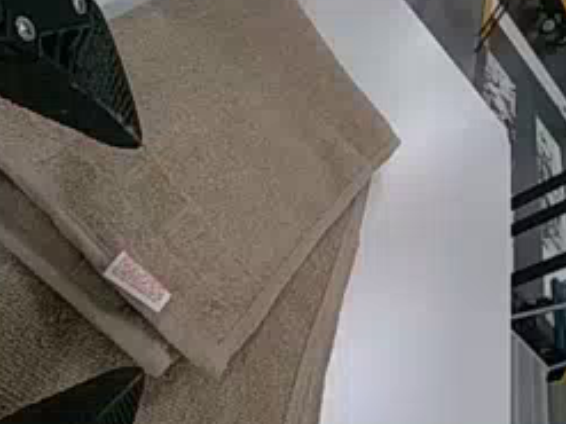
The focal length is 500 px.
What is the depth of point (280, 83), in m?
0.350
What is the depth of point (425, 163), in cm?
50.4
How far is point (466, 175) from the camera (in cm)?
56.4
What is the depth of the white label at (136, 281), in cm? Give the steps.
Actual size ≈ 2.8 cm
Endpoints: (113, 264), (166, 303)
Size in pixels = √((166 − 113)² + (303 − 264)²) = 66 px
Depth = focal length × actual size / size in pixels = 500 × 2.8 / 66 = 21.2 cm
